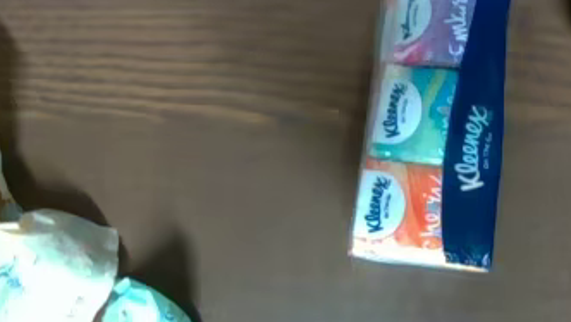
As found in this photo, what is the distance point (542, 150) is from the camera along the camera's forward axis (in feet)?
1.108

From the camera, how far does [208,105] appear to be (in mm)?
382

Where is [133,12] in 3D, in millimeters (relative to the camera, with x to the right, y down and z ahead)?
(-107, -104, 408)

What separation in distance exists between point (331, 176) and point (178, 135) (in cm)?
10.7

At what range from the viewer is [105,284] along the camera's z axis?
34.1 centimetres

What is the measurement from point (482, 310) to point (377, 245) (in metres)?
0.089

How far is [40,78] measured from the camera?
1.340 ft

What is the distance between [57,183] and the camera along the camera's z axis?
38.7cm

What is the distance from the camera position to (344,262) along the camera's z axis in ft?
1.125

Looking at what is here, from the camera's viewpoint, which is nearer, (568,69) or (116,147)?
(568,69)

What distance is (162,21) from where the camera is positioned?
40.3 cm

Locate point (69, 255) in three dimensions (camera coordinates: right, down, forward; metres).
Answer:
(-0.125, 0.056, 0.329)

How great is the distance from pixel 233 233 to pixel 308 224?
49 mm

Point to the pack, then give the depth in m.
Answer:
(435, 93), 0.296 m

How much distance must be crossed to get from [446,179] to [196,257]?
0.545 ft

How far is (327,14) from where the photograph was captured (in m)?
0.383

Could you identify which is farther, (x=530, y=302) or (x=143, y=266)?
(x=143, y=266)

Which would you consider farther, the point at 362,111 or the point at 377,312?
the point at 362,111
